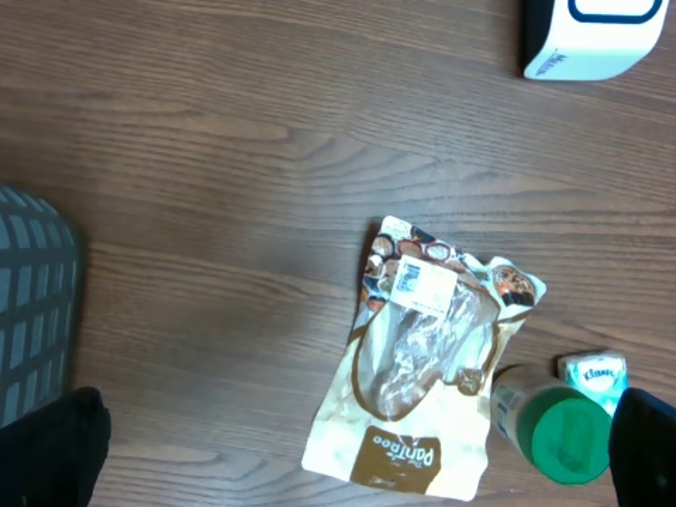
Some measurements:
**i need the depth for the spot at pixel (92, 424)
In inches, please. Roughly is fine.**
About 3 in.

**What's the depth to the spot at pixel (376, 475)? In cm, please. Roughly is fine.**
About 39 cm.

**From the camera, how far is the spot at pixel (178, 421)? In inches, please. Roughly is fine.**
About 15 in.

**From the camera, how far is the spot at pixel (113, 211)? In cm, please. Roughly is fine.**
About 38 cm.

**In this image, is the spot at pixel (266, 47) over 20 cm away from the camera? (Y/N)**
Y.

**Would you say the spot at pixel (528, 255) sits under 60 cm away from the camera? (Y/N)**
Y.

